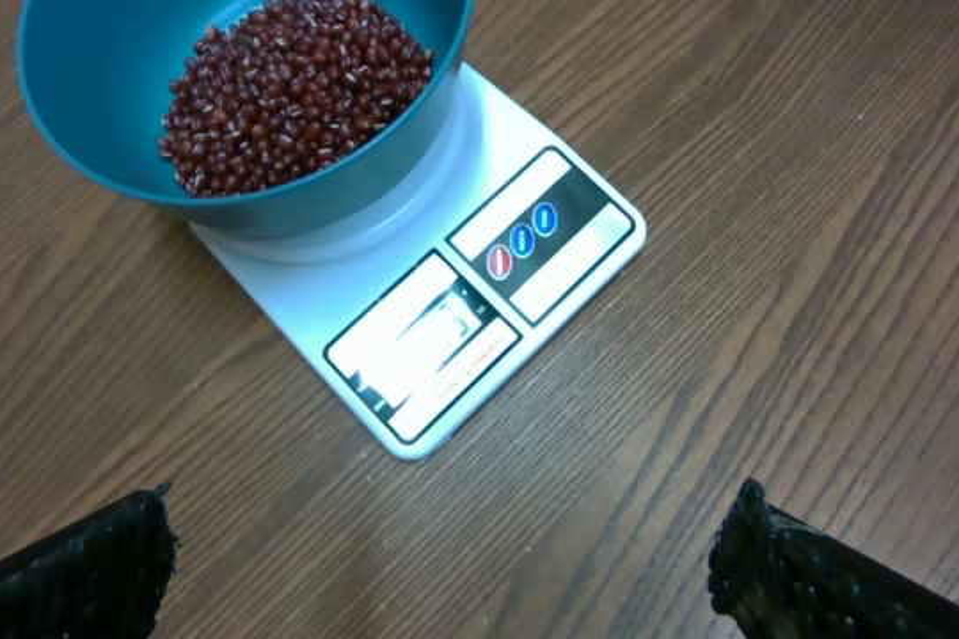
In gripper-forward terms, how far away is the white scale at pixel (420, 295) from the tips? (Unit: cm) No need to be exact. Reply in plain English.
It's 16 cm.
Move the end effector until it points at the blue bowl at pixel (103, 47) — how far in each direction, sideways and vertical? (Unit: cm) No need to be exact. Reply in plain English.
The move is 15 cm to the left and 7 cm up.
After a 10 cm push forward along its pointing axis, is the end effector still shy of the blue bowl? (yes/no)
Yes.
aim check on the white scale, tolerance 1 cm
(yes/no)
No.
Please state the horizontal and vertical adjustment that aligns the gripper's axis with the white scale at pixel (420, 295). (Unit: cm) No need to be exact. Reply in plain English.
To line the gripper up with the white scale at pixel (420, 295) in its own frame, it should move 1 cm to the left and 3 cm down.
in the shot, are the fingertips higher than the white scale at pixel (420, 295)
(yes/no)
No.
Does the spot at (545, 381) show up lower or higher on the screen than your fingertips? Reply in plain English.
The spot at (545, 381) is higher in the picture.
